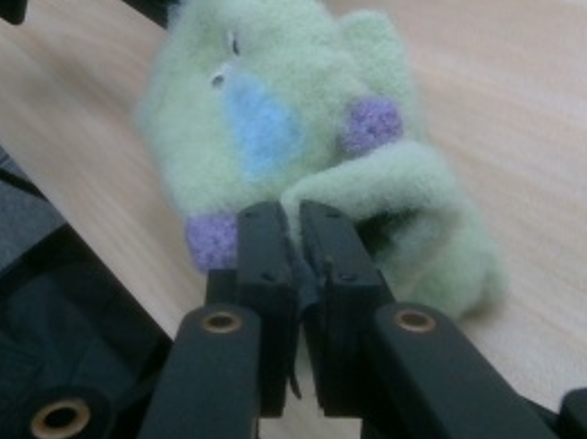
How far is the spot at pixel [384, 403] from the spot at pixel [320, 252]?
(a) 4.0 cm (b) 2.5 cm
b
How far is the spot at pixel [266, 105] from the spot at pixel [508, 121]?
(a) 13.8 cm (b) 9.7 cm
b
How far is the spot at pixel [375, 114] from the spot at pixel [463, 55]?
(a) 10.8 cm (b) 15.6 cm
a
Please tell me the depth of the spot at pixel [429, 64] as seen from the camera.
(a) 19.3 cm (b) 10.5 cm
a
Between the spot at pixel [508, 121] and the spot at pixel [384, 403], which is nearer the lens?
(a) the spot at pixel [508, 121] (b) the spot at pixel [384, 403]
b
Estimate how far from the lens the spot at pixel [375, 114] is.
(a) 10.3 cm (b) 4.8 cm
a
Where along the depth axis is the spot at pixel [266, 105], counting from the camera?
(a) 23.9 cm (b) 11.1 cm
b
